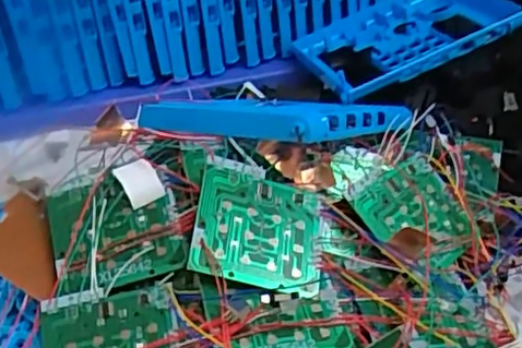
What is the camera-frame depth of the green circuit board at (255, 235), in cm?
36.3
